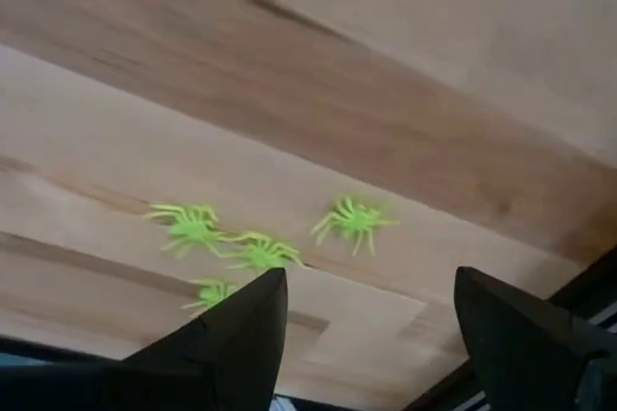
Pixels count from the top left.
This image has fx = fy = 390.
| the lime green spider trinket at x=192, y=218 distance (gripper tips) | 0.09 meters |
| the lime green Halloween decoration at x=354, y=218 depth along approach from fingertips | 0.05 meters |
